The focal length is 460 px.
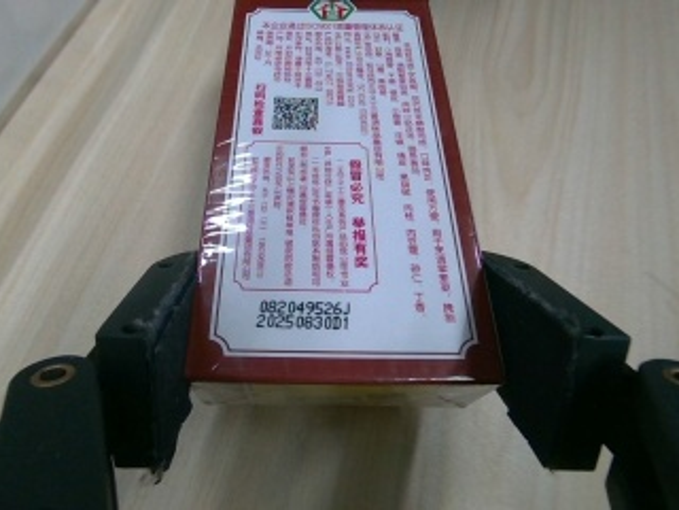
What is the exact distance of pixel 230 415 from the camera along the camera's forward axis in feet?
0.384

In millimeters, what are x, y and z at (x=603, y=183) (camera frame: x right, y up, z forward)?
(89, 24, 164)

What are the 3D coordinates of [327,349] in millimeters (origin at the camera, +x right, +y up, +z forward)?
(-2, -15, 75)

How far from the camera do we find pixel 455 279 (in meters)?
0.084

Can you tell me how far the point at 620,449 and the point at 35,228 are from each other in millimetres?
152

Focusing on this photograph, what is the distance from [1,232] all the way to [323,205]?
4.30 inches

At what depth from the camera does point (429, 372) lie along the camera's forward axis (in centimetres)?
7.6

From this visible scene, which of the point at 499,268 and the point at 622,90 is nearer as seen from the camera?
the point at 499,268

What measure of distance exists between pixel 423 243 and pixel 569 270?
0.269 ft

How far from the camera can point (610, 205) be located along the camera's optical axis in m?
0.160

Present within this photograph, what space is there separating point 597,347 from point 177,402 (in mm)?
63

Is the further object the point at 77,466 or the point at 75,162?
the point at 75,162

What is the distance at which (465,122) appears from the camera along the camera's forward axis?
0.171 meters

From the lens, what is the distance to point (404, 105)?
0.103 meters

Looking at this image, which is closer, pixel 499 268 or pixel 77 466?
pixel 77 466

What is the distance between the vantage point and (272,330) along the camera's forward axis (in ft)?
0.249

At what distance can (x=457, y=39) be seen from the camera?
19.1cm

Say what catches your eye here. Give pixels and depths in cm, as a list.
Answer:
- red box [340,192]: 9.1 cm
